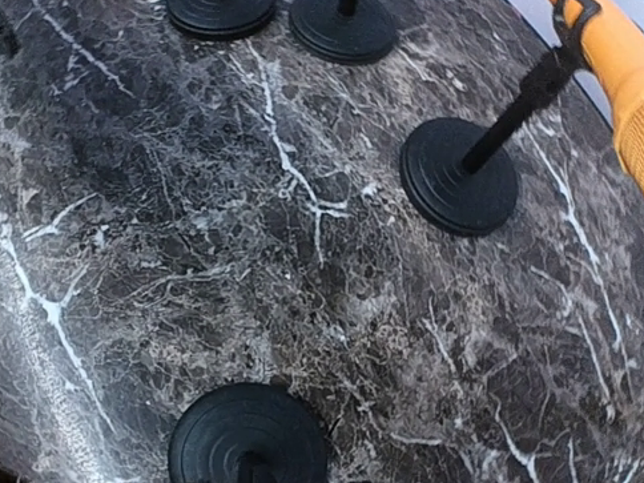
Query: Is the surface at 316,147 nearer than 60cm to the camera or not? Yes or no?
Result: yes
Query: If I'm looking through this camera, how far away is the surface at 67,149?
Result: 34cm
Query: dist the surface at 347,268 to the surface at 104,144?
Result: 23cm
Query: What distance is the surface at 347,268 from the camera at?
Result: 35cm
